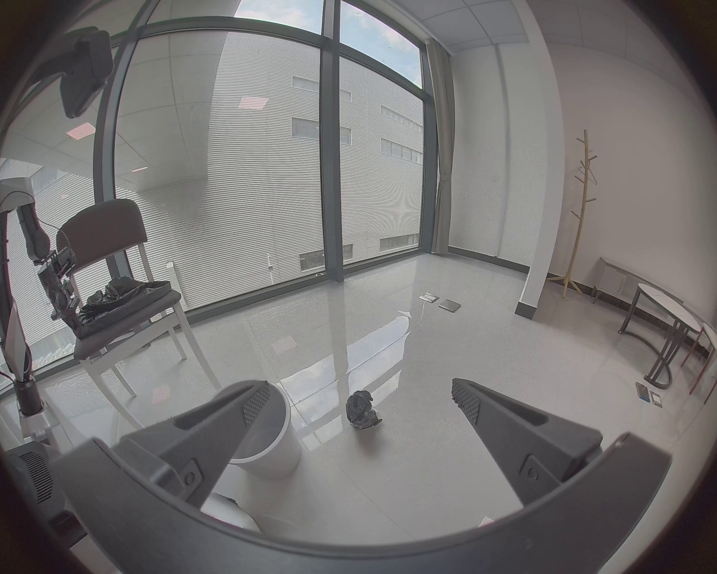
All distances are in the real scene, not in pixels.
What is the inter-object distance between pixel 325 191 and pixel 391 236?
0.984 metres

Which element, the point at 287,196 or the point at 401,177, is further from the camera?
the point at 401,177

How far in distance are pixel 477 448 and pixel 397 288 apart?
1203 mm

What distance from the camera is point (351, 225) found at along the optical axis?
5.666 ft

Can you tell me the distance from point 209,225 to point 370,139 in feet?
5.064

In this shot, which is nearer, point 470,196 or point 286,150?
point 286,150

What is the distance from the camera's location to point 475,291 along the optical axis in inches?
57.26

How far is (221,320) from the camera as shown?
108.0 centimetres

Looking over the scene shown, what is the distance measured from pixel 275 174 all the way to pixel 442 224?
199.1cm

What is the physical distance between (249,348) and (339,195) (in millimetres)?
1199

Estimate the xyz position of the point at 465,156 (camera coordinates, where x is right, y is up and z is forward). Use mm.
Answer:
(1338, 1646, 1943)

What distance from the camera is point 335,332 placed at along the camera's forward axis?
102.4cm

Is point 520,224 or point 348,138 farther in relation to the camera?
point 520,224

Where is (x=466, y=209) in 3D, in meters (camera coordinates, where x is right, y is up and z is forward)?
(1.393, 1.008, 2.188)

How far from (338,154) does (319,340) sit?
1.294 meters

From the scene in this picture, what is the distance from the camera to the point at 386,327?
41.52 inches

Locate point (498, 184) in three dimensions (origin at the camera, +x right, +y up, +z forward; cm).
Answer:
(166.3, 122.2, 182.3)

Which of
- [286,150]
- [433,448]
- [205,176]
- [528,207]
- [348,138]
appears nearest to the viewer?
[433,448]

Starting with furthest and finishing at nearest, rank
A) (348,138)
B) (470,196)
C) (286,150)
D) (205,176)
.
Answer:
(470,196)
(348,138)
(286,150)
(205,176)

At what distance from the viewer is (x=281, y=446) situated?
0.317m

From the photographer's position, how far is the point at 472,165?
1.936 meters

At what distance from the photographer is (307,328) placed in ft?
3.446

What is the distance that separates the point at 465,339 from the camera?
92.7cm
